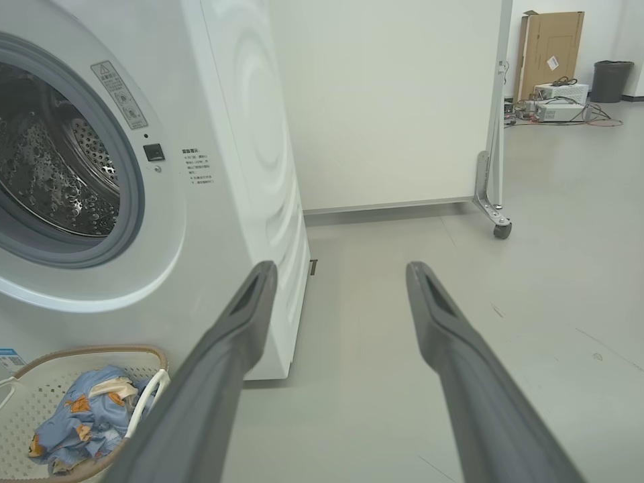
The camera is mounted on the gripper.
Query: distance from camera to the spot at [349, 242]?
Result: approx. 105.0 centimeters
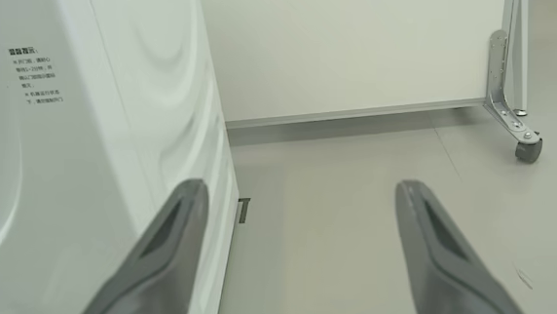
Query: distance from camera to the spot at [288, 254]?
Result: approx. 79.6 centimeters
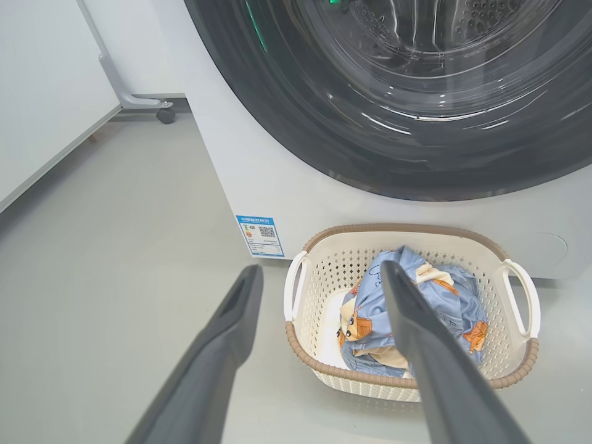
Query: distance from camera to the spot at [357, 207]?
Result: approx. 45.0 centimeters
